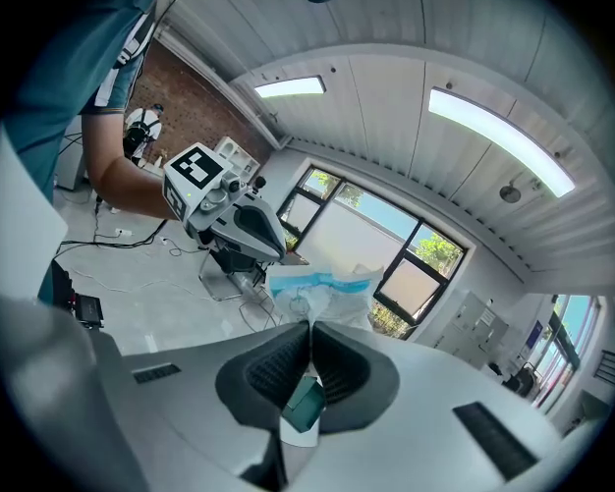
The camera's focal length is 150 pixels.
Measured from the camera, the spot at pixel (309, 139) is 3.0 m away.
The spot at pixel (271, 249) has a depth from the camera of 0.2 m.
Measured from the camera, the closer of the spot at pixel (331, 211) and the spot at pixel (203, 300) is the spot at pixel (203, 300).
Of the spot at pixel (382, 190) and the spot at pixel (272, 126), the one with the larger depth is the spot at pixel (272, 126).
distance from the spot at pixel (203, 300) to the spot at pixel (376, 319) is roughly 2.7 m
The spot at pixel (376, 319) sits 2.4 m from the camera.
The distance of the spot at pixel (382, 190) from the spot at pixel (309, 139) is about 2.0 m.
